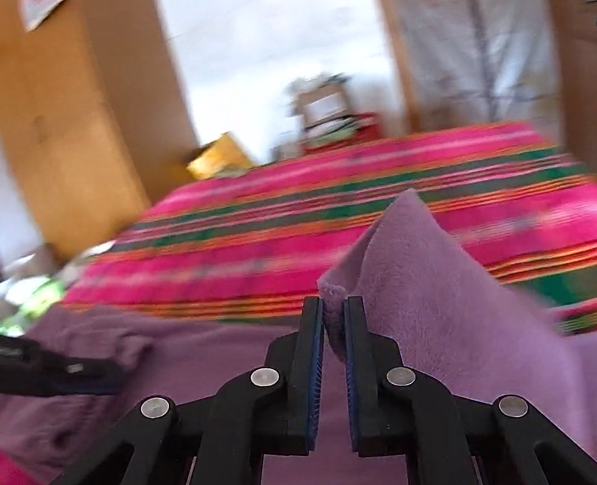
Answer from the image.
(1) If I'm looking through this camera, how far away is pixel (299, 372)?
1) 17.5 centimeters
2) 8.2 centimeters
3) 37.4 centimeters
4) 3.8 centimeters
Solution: 2) 8.2 centimeters
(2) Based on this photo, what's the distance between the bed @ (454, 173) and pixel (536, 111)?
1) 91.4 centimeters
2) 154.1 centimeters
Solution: 2) 154.1 centimeters
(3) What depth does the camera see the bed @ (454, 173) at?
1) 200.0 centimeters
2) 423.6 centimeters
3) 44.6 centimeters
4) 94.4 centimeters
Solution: 3) 44.6 centimeters
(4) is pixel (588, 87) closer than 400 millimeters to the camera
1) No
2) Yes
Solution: 1) No
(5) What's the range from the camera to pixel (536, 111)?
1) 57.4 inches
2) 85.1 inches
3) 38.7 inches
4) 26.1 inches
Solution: 1) 57.4 inches
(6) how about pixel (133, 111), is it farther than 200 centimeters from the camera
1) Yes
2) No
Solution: 2) No
